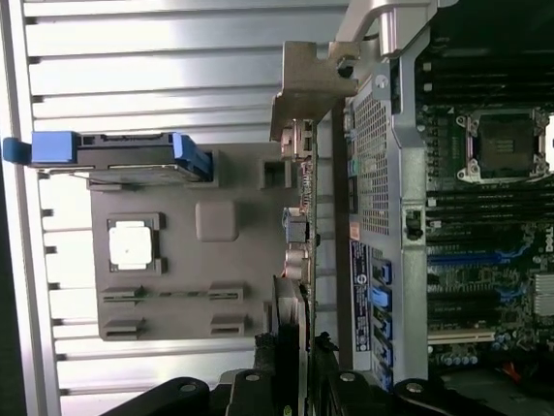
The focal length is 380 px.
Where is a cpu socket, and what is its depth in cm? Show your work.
Position in the image: (506, 139)
Edge pixels: (466, 146), (544, 146)
Apparent span = 544 − 466 = 78 px
True span ≈ 8.2 cm
Depth = focal length × true span ÷ apparent span = 380 × 8.2 ÷ 78 = 39.9 cm
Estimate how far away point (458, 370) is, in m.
0.41
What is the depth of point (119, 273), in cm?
39.8
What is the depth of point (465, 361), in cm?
39.9
